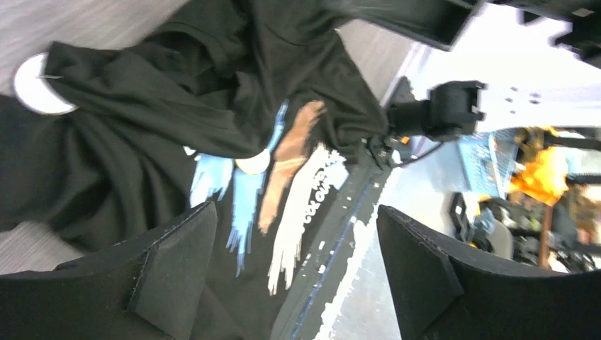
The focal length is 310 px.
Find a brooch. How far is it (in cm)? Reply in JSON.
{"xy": [39, 85], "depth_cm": 19.7}
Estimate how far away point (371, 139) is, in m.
0.506
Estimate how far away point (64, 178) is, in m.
0.194
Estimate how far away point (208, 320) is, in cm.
27.3
